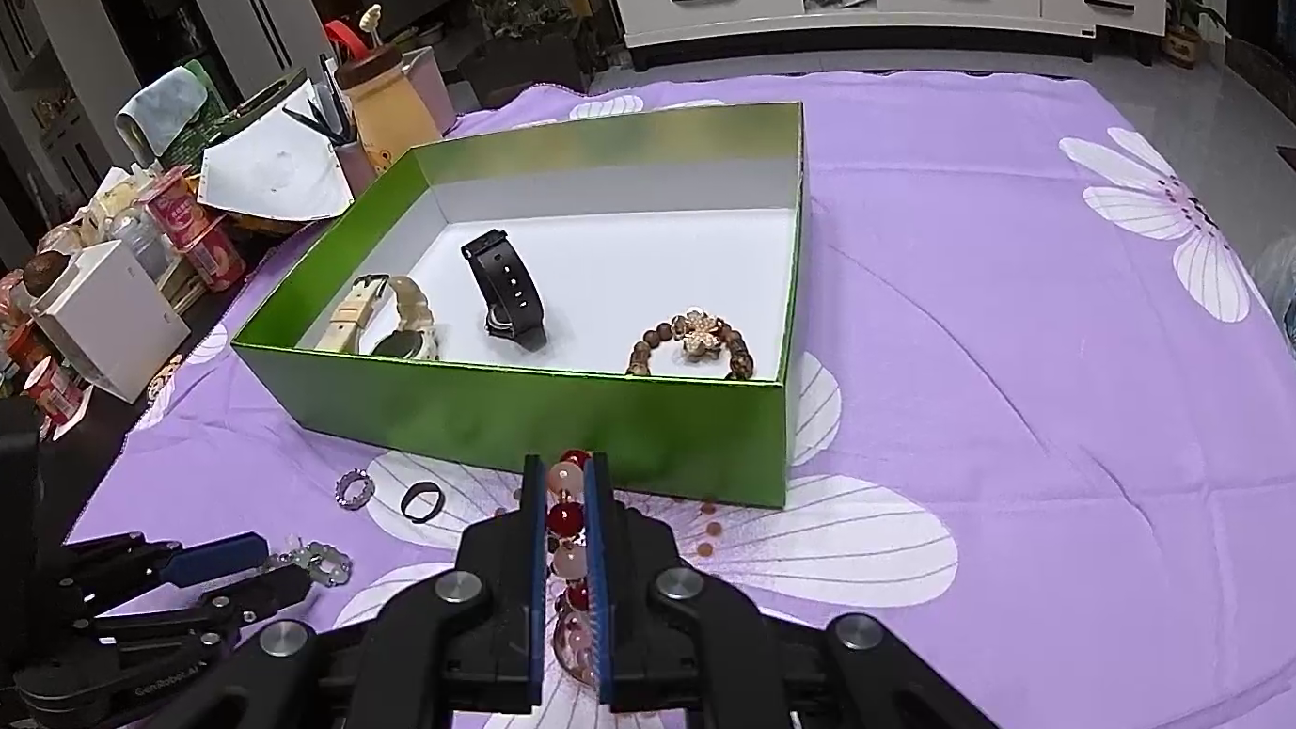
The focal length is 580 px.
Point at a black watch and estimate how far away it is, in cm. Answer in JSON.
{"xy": [501, 276], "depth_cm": 27.8}
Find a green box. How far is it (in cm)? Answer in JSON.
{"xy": [684, 436], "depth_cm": 19.0}
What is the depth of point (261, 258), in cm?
54.6
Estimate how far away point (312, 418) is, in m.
0.301
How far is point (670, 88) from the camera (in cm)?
53.5
